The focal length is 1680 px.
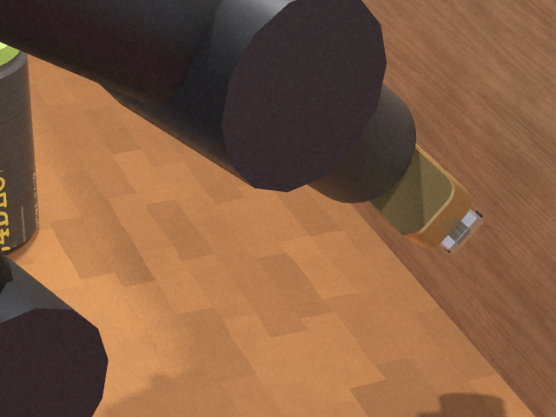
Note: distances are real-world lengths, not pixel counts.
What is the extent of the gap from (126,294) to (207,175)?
0.165 meters

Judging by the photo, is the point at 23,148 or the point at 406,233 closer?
the point at 406,233

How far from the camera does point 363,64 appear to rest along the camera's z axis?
0.710 metres

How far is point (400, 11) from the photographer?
106.5cm

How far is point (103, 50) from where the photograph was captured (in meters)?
0.662

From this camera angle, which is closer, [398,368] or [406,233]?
[406,233]

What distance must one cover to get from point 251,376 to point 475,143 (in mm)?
196

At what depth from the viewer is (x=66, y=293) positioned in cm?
110.1

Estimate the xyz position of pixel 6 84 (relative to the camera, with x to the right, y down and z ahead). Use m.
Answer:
(-0.174, -0.079, 1.078)

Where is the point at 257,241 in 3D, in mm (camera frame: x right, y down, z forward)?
(-14, 23, 1158)

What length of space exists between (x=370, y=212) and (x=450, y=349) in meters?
0.155

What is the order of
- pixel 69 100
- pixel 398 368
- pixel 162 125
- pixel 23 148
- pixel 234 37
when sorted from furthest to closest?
pixel 69 100, pixel 23 148, pixel 398 368, pixel 162 125, pixel 234 37

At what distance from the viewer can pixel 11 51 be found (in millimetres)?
1078

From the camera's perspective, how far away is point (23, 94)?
3.604ft

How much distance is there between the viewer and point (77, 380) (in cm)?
75.3

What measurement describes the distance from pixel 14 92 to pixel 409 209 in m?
0.353

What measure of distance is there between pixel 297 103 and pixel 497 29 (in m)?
0.287

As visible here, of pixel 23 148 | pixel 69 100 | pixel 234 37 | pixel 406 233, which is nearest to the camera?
pixel 234 37

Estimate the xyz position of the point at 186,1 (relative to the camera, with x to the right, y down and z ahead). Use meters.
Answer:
(-0.037, -0.083, 0.669)

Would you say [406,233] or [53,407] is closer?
[53,407]

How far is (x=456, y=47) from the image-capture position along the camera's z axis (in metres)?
1.001

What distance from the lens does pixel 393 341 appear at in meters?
1.058

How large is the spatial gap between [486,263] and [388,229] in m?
0.141
